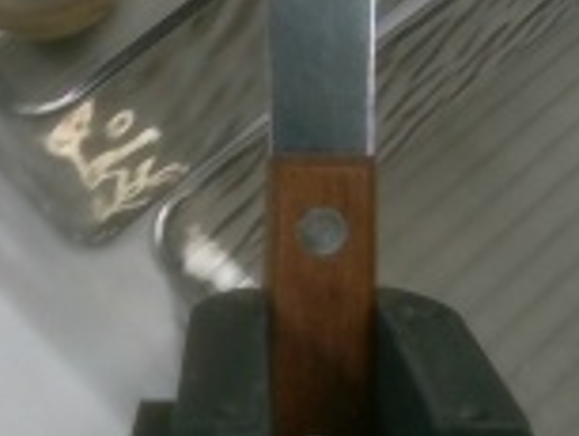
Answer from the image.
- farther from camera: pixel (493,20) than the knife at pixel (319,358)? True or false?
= True.
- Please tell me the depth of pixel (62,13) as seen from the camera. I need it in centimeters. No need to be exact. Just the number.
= 25
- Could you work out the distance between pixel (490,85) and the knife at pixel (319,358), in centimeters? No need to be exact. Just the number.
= 20
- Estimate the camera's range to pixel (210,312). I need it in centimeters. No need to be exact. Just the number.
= 9
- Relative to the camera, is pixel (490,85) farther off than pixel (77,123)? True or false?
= True.
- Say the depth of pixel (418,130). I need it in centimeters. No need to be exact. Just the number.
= 25
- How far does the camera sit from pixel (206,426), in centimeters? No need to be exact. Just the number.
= 7
